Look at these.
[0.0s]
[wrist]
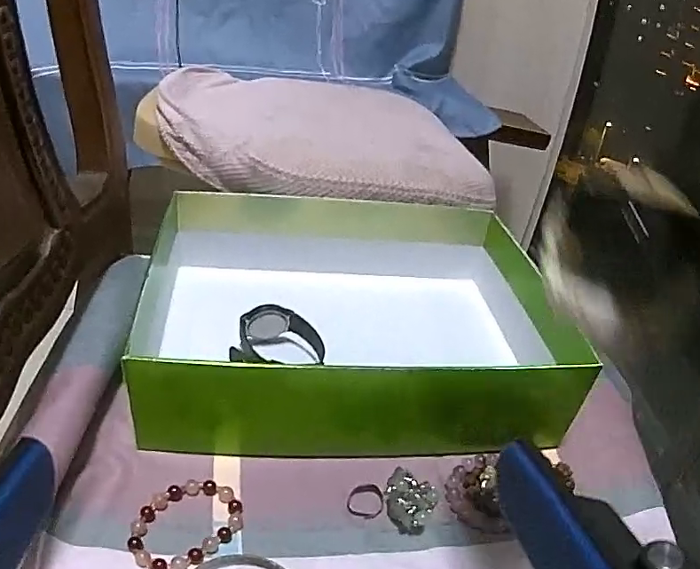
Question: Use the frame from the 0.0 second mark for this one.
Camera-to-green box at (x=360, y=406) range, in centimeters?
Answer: 28.7

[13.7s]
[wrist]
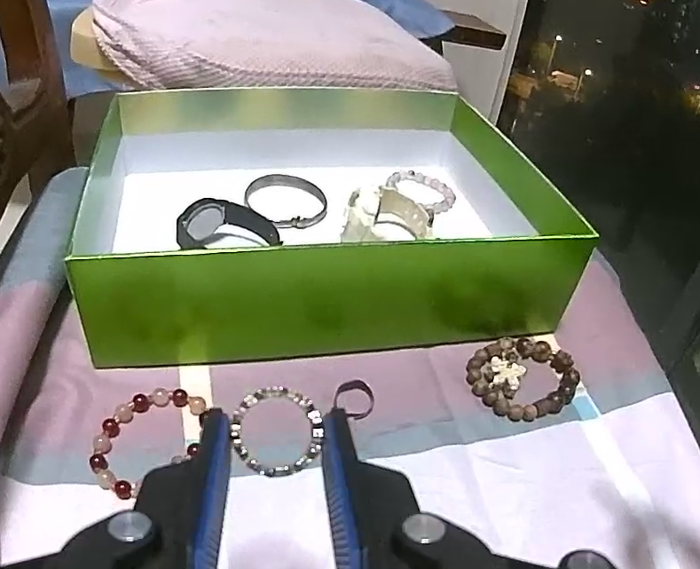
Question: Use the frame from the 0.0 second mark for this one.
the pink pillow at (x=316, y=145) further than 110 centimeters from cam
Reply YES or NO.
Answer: NO

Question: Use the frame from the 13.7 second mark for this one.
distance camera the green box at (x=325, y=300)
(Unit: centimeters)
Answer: 26.0

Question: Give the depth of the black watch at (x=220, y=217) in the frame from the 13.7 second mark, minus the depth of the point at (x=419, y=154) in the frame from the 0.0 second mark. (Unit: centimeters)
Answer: -21.8

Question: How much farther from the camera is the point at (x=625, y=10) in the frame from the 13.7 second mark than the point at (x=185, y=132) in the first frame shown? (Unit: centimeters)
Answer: 38.3

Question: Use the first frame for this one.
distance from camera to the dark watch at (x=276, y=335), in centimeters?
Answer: 38.2

